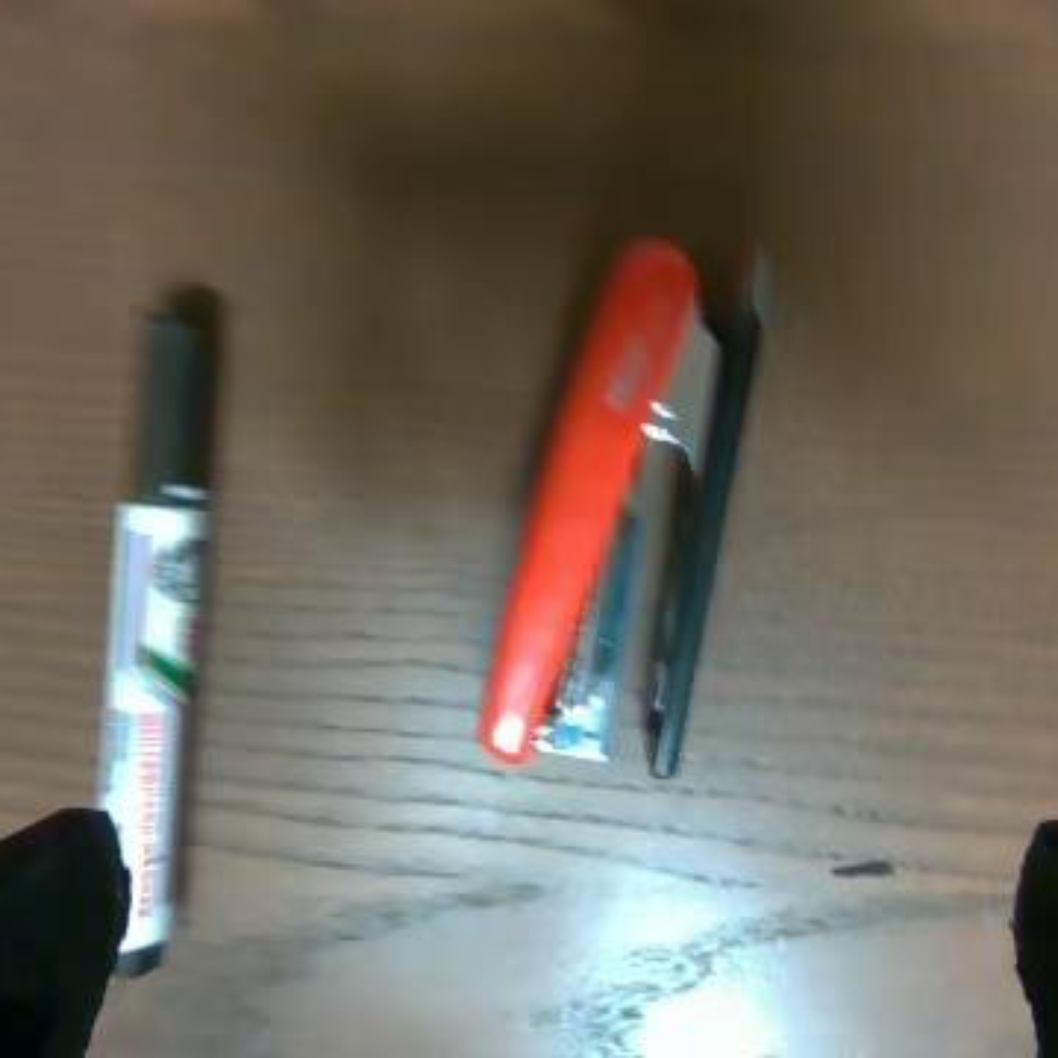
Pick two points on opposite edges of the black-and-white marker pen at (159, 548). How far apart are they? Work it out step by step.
Physical size ≈ 13.6 cm
Edges: (129, 974), (177, 309)
Apparent size = sqrt((177 - 129)^2 + (974 - 309)^2) = 667 px
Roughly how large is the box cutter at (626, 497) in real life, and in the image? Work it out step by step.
Physical size ≈ 9.9 cm
Edges: (577, 757), (674, 249)
Apparent size = sqrt((674 - 577)^2 + (757 - 249)^2) = 517 px
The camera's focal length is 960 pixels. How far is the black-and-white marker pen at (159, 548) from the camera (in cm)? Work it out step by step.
Depth = focal length * physical size / apparent size = 960 * 13.6 / 667 = 19.6 cm
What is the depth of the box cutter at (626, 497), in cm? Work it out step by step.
Depth = focal length * physical size / apparent size = 960 * 9.9 / 517 = 18.4 cm
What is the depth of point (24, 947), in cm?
8.1
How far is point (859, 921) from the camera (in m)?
0.209
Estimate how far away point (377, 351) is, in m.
0.195
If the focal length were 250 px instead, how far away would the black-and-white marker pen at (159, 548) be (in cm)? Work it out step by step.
Depth = focal length * physical size / apparent size = 250 * 13.6 / 667 = 5.1 cm
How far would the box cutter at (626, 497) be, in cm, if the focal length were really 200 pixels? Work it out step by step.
Depth = focal length * physical size / apparent size = 200 * 9.9 / 517 = 3.8 cm
